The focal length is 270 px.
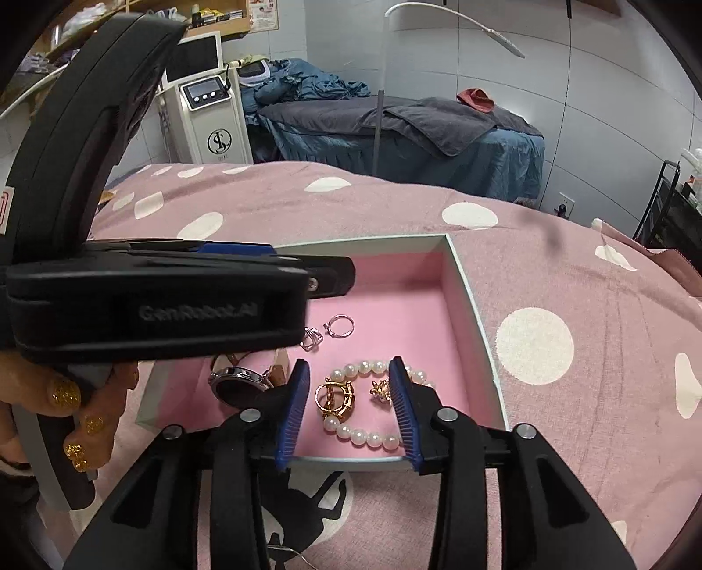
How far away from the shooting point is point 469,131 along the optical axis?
0.562m

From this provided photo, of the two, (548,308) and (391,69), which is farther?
(391,69)

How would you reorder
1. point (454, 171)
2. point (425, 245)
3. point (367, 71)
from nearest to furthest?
point (425, 245), point (454, 171), point (367, 71)

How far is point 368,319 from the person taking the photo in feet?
0.668

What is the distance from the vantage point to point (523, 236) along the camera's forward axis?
9.81 inches

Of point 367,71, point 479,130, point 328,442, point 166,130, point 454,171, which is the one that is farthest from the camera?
point 367,71

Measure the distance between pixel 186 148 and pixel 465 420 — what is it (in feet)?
4.859

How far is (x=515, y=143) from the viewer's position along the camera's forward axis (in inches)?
23.37

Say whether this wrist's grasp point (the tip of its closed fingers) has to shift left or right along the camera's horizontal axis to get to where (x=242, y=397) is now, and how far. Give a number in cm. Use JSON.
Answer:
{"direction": "left", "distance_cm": 6.8}

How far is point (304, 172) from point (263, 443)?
42.5 cm

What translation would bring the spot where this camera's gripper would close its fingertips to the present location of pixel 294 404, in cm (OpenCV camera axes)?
(-2.1, 0.2, -4.1)

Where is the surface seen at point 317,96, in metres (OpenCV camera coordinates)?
(-0.203, -1.231, 1.321)

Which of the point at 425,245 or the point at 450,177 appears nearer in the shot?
the point at 425,245

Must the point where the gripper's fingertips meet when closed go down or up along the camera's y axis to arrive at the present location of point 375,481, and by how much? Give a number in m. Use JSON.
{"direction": "down", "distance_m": 0.067}

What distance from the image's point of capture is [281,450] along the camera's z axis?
65mm

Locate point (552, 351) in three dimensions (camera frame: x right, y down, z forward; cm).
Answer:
(15.0, 4.2, 15.6)

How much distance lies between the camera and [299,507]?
0.376 feet

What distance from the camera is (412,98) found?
4.246 feet

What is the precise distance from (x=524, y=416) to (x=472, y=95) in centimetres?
83.8

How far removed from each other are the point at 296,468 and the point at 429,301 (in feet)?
0.510

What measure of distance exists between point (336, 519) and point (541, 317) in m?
0.204

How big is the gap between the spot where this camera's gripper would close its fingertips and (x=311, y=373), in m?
0.058

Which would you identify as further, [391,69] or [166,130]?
[391,69]

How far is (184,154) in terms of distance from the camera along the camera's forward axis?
1039 mm

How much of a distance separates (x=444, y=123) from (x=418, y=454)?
0.765 m

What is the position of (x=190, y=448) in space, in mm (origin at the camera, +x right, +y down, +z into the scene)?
(-48, 46, 60)

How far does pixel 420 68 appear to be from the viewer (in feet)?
3.629
